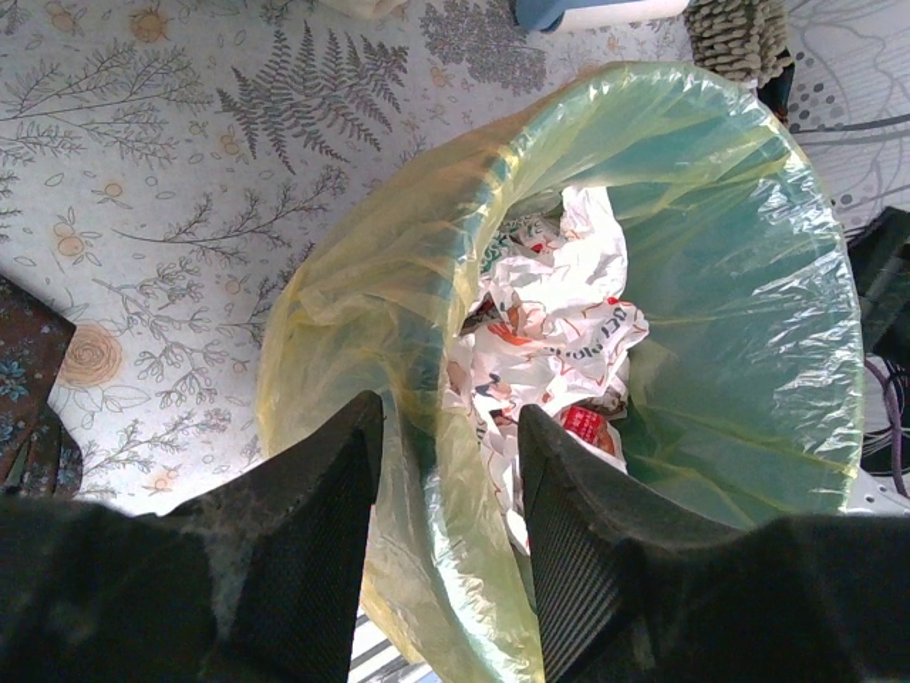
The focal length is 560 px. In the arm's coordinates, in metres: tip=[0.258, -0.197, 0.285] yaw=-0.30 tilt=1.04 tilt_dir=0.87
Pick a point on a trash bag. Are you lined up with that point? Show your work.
Trash bag: at (741, 427)
Where the gripper would land if it went straight down: (448, 408)
Error right in the image ≈ 0.216 m
Error up in the image ≈ -0.019 m
Image right, in the arm's axes = (cos(yaw), sin(yaw)) = (cos(-0.30), sin(-0.30)) = (0.955, -0.296)
Image up, in the arm's axes = (-sin(yaw), cos(yaw)) = (0.296, 0.955)
Move = error right × image right + error up × image up = 0.216 × (0.955, -0.296) + (-0.019) × (0.296, 0.955) = (0.201, -0.082) m
Target = tip + move = (0.258, -0.197) + (0.201, -0.082) = (0.459, -0.279) m
Length of the move = √(0.201² + (-0.082)²) = 0.217 m
Lined up (within 0.02 m)? 0.217 ≥ 0.02, so no
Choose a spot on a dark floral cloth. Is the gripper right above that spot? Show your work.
Dark floral cloth: at (39, 454)
Where the gripper would land if it went straight down: (448, 408)
Error right in the image ≈ -0.104 m
Error up in the image ≈ -0.045 m
Image right, in the arm's axes = (cos(yaw), sin(yaw)) = (cos(-0.30), sin(-0.30)) = (0.955, -0.296)
Image up, in the arm's axes = (-sin(yaw), cos(yaw)) = (0.296, 0.955)
Move = error right × image right + error up × image up = -0.104 × (0.955, -0.296) + (-0.045) × (0.296, 0.955) = (-0.113, -0.012) m
Target = tip + move = (0.258, -0.197) + (-0.113, -0.012) = (0.145, -0.209) m
Length of the move = √((-0.113)² + (-0.012)²) = 0.114 m
Lined up (within 0.02 m)? 0.114 ≥ 0.02, so no
